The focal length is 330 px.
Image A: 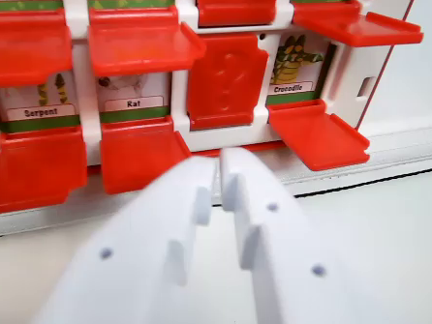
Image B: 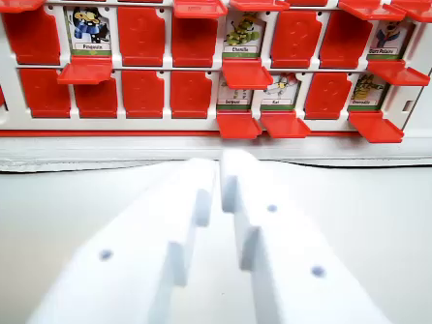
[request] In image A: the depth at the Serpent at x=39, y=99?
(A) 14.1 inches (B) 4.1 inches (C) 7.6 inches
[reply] B
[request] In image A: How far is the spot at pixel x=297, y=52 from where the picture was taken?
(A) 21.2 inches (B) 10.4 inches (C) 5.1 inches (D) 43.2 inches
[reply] C
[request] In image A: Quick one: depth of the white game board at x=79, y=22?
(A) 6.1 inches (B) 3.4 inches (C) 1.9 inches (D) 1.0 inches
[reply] B
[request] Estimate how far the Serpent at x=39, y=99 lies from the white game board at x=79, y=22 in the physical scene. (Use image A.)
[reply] 1.3 inches.
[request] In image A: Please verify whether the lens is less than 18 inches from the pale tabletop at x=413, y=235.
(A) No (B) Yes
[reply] B
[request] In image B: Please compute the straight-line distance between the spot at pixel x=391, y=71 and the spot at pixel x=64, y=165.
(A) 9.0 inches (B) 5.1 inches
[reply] A
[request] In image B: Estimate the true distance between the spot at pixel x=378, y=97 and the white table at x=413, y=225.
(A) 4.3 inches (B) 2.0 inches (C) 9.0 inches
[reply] A
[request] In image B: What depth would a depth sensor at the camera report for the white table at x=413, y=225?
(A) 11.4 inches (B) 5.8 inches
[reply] A
